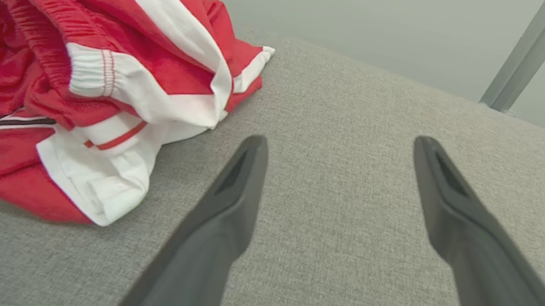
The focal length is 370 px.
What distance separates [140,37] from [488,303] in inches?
7.77

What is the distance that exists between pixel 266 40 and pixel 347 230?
0.27 meters

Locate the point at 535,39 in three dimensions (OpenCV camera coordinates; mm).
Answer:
(501, -217, 618)

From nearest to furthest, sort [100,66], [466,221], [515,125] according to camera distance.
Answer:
[466,221]
[100,66]
[515,125]

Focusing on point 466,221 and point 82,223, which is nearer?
point 466,221

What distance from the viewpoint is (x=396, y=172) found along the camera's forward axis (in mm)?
279

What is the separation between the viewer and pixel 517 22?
1.992 feet

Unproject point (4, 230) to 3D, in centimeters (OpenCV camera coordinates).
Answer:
(-13.2, 3.8, 20.2)

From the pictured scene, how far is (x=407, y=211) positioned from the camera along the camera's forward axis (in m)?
0.25

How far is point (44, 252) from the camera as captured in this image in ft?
0.65

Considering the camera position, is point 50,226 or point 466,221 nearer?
point 466,221

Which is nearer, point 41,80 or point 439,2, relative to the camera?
point 41,80

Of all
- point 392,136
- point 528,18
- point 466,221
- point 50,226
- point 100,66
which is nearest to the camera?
point 466,221

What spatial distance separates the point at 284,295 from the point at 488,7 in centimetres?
65.8

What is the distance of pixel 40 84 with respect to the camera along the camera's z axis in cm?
18.7

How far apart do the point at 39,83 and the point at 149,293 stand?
0.528 ft

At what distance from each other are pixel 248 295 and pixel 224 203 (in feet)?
0.43

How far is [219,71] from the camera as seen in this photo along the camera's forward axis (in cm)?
20.3

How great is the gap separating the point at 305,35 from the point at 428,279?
595mm

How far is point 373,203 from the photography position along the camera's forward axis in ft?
0.83

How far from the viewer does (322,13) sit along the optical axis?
68.6cm

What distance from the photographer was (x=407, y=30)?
666mm

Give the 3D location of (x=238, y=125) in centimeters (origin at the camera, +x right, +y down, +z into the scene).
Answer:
(-2.5, -2.2, 28.8)
